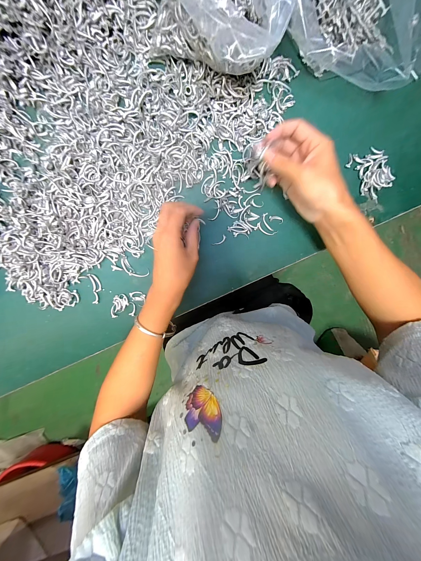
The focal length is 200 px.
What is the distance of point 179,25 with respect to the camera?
0.240 metres

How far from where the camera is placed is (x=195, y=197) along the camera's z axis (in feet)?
1.013

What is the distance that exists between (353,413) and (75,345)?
392mm

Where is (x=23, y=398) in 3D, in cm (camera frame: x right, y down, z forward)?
(-109.9, 69.6, 117.4)

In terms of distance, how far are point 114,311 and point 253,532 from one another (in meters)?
0.296

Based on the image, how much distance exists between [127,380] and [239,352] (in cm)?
15.7

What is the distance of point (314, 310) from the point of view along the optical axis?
1.095 meters

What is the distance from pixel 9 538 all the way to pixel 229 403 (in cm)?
167.9

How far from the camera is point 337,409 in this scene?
0.167m

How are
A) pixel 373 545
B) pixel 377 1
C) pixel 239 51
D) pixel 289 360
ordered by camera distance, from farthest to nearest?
1. pixel 377 1
2. pixel 239 51
3. pixel 289 360
4. pixel 373 545

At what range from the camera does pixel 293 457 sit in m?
0.158

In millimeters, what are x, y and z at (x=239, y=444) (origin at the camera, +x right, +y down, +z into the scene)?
(24, 140, 170)

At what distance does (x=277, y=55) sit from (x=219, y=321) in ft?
1.316

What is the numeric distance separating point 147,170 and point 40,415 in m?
1.676

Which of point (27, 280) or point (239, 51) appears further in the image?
point (27, 280)

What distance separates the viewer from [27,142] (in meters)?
0.296

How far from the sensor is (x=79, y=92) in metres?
0.286

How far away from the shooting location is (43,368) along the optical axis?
0.351 m

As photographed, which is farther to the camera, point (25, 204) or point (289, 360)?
point (25, 204)

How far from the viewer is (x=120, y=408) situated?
0.269 m

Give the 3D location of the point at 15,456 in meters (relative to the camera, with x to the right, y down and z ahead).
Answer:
(-1.143, 1.029, 1.168)

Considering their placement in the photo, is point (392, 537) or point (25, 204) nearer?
point (392, 537)

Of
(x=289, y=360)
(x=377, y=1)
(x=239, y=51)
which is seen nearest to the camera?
(x=289, y=360)
